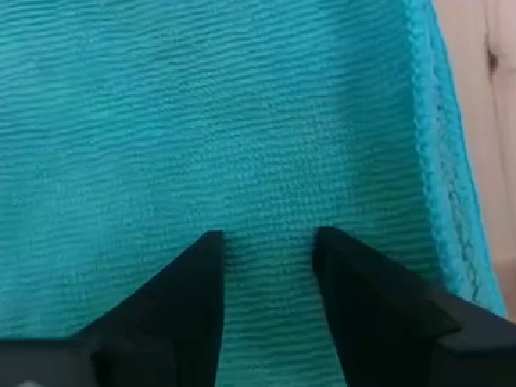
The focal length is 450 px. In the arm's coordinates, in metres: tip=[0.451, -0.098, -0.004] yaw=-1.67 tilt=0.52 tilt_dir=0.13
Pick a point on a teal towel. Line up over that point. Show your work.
Teal towel: at (178, 78)
Where the gripper would land: (269, 248)
Gap right in the picture ≈ -0.024 m
Gap up in the picture ≈ 0.045 m
Picture right, in the arm's axes = (cos(yaw), sin(yaw)) = (cos(-1.67), sin(-1.67)) = (-0.099, -0.995)
Picture up, in the arm's axes = (-sin(yaw), cos(yaw)) = (0.995, -0.099)
Move = gap right · picture right + gap up · picture up = -0.024 · (-0.099, -0.995) + 0.045 · (0.995, -0.099) = (0.047, 0.019) m
New position = tip + move = (0.451, -0.098) + (0.047, 0.019) = (0.498, -0.079) m
Distance to move = √(0.047² + 0.019²) = 0.051 m
Already lined up (within 0.02 m)? 0.051 ≥ 0.02, so no
